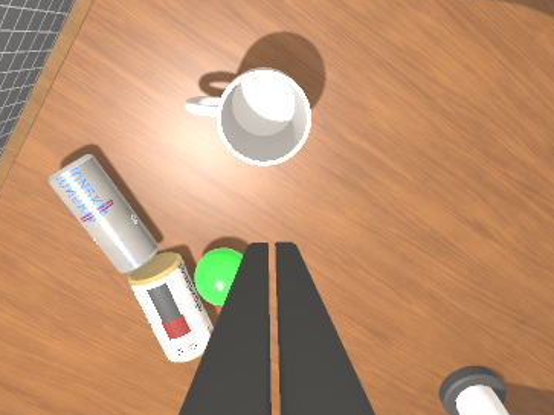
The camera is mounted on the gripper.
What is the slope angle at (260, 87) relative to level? 0 deg
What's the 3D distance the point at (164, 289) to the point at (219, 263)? 2.7 in
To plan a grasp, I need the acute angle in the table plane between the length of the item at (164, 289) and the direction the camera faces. 12 deg
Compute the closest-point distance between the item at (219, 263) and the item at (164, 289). 0.2 in
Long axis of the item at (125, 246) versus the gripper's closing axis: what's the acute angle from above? 63 deg
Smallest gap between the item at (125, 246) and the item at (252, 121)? 4.9 in
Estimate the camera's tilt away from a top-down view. 22 deg
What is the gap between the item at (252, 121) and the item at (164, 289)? 6.3 in
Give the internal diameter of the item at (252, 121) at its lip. 3.0 in
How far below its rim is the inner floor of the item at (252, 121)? 3.6 in
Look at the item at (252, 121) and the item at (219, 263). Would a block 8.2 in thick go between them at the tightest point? no
